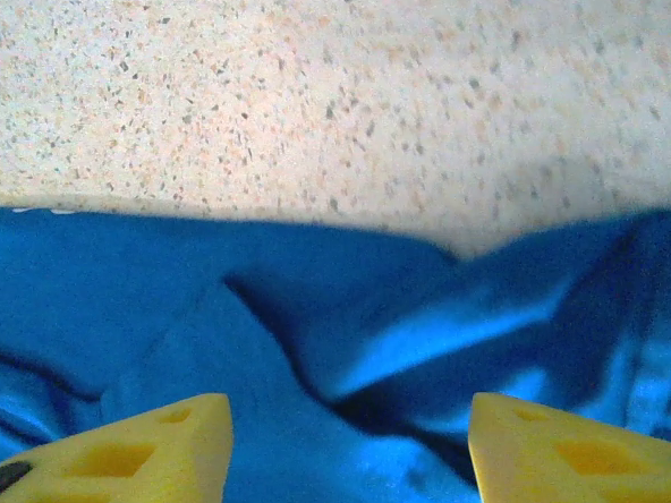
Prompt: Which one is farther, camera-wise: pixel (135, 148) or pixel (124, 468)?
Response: pixel (135, 148)

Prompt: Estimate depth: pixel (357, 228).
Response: 0.150 m

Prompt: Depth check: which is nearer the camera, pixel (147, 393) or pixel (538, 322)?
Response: pixel (538, 322)

